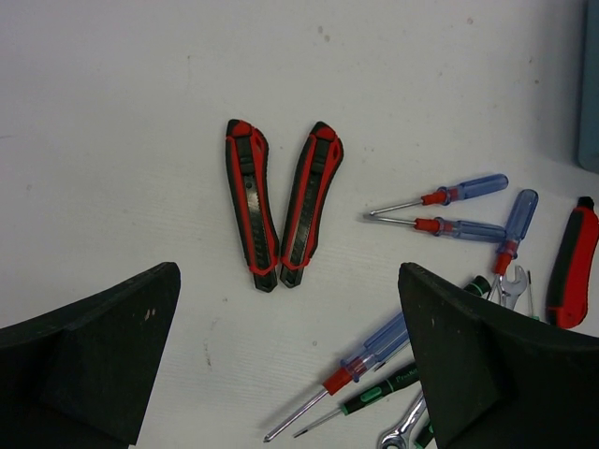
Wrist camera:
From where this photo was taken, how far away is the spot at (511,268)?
approximately 391 mm
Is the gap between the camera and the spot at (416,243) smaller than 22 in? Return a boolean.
true
